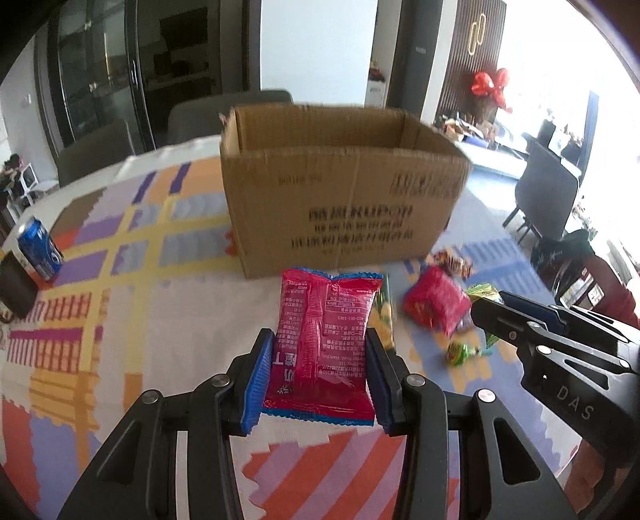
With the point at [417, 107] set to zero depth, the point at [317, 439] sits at -2.148 m.
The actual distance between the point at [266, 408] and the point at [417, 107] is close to 3.278 m.
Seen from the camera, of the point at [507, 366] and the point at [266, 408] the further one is the point at [507, 366].
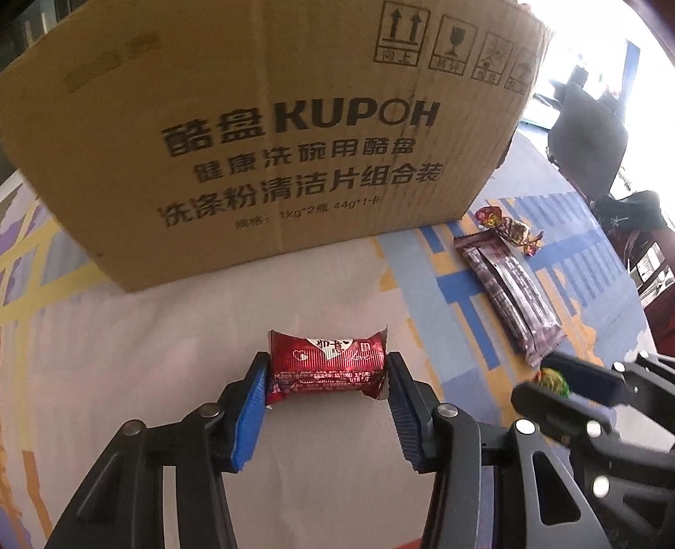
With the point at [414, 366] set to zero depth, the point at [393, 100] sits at -0.044 m.
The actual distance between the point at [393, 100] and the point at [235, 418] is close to 0.118 m.
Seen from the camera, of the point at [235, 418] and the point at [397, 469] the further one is the point at [397, 469].
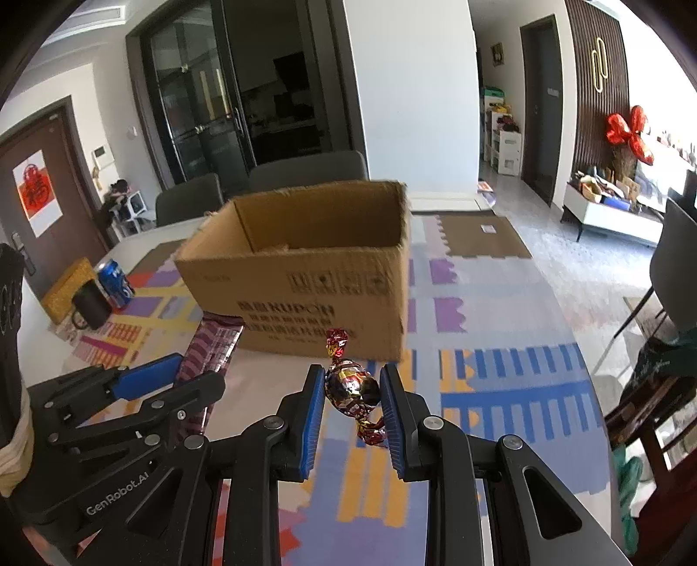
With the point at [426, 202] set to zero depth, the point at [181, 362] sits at -0.439 m.
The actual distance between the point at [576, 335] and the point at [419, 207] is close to 1.184 m.
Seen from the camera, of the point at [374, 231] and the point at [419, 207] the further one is the point at [419, 207].
